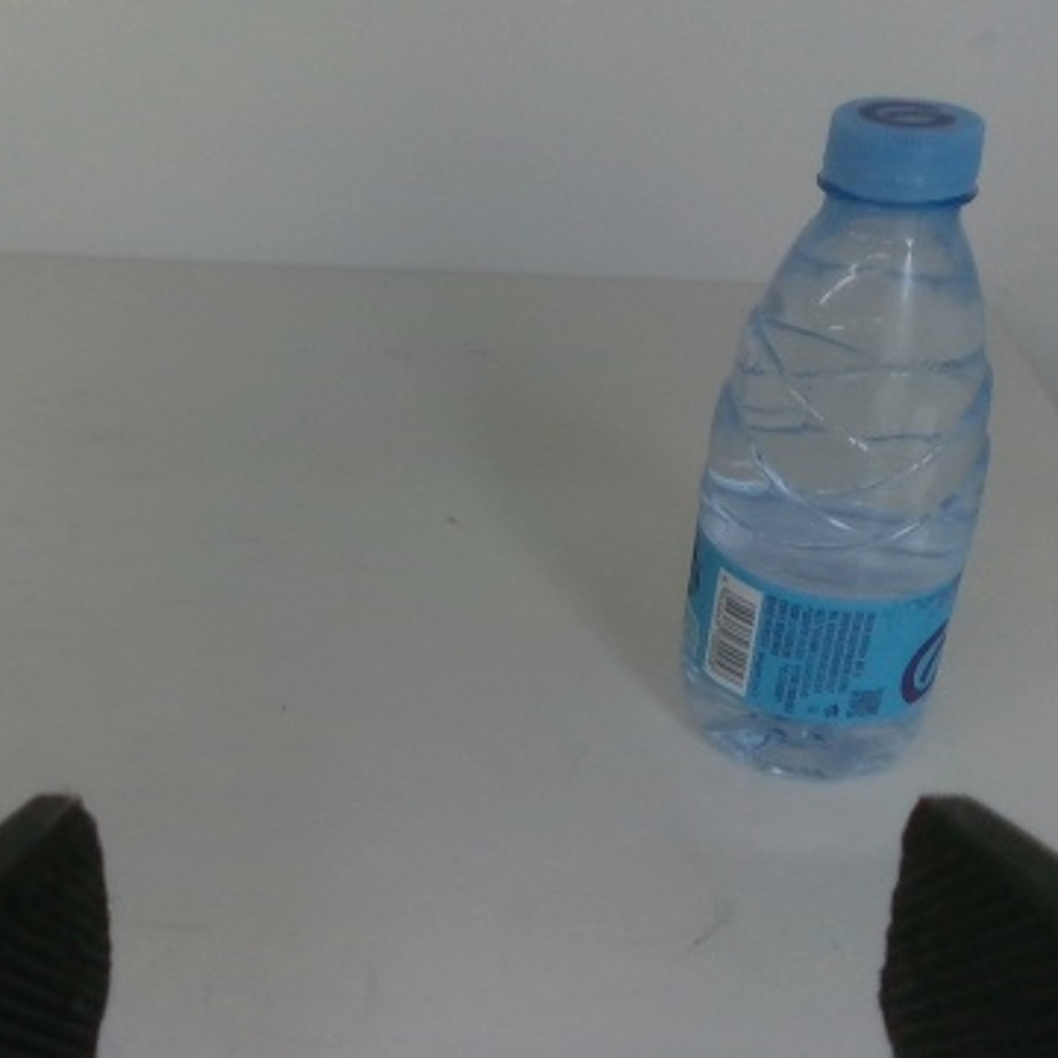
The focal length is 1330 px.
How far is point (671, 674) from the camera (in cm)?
38.1
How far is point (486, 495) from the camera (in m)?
0.464
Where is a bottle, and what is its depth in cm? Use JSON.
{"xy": [850, 439], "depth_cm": 29.5}
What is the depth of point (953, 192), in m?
0.273
